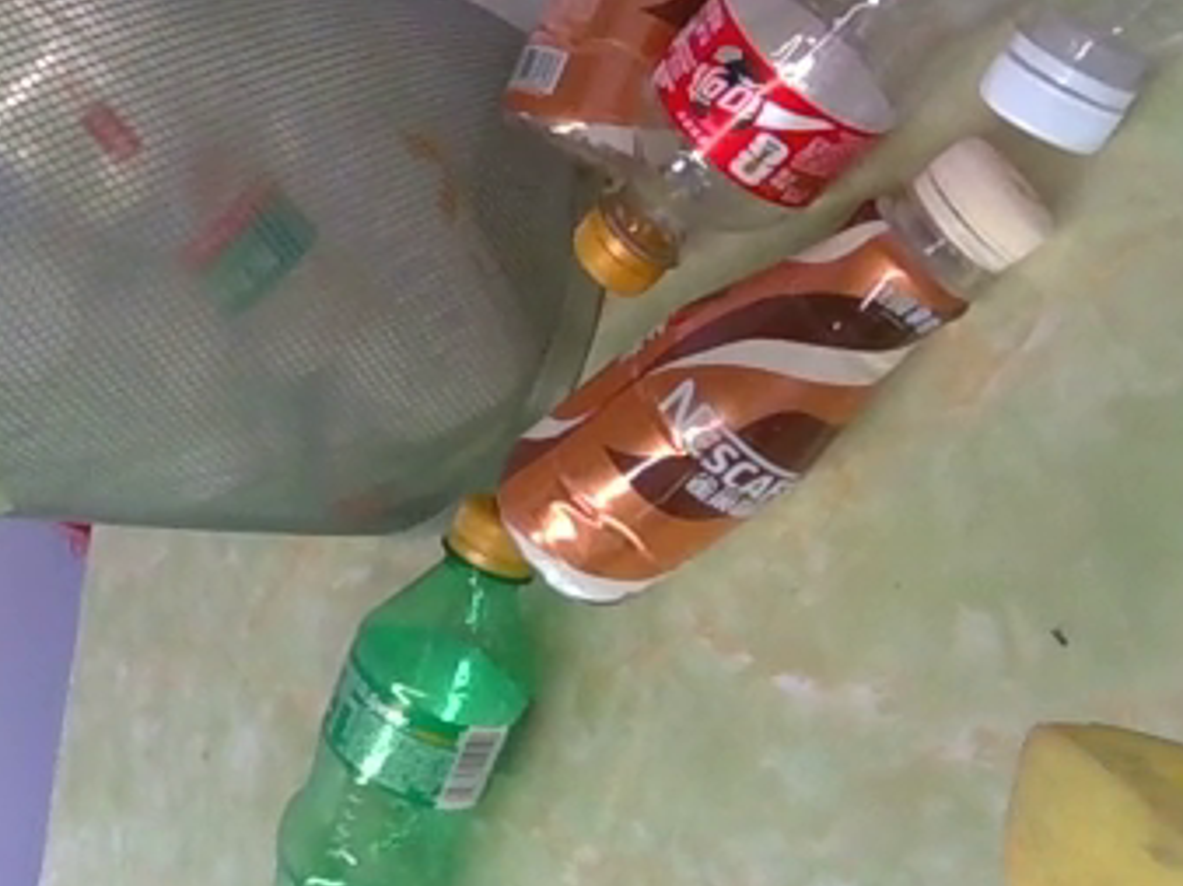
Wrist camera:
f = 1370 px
- distance from camera to the green bottle located at column 439, row 674: 44 centimetres
- the white cap located at column 985, row 208 grip opening: 3 centimetres
